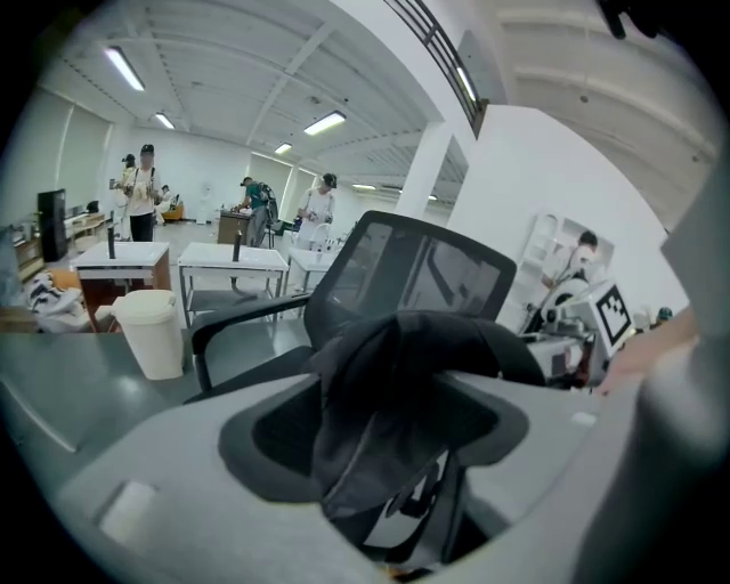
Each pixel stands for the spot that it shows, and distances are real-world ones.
Say how far the spot at pixel x=324, y=157 is from the spot at pixel x=465, y=291. Answer: About 17.1 ft
Say how far the spot at pixel x=237, y=227 is from the spot at pixel x=292, y=157. Answer: About 11.3 ft
Say how far the spot at pixel x=453, y=281 is from the spot at pixel x=307, y=179. Answer: About 20.8 ft
Looking at this photo, what's the depth of the spot at pixel x=237, y=227? Answer: About 9.1 ft
